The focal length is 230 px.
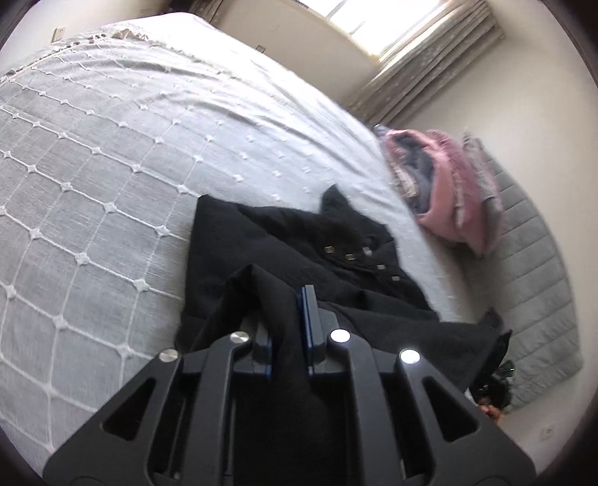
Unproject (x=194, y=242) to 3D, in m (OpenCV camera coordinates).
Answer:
(-0.093, 0.004, 0.213)

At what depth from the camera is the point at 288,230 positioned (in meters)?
0.312

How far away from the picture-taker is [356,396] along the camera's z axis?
0.048 m

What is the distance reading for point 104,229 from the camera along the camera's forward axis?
0.182 meters

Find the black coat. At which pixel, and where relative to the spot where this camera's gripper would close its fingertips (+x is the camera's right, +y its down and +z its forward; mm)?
(299, 254), offset (12, -13, 156)

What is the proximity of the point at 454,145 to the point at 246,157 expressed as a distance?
1086mm

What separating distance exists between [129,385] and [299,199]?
0.395 m

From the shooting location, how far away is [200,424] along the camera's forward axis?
3.8cm

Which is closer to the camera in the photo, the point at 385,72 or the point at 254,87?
the point at 254,87

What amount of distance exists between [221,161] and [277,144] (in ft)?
0.587

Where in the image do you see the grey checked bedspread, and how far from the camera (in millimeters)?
(112, 180), 210 millimeters

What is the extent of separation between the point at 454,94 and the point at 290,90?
1.962 meters

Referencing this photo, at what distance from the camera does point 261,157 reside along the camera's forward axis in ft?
1.356

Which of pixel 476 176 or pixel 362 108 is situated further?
pixel 362 108

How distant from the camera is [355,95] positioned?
184.0cm

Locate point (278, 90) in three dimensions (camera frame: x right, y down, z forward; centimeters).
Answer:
(-4.2, -52.6, 70.4)

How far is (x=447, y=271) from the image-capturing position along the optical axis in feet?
2.696

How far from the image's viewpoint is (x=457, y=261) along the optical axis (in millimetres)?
1023

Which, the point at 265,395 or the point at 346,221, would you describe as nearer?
the point at 265,395
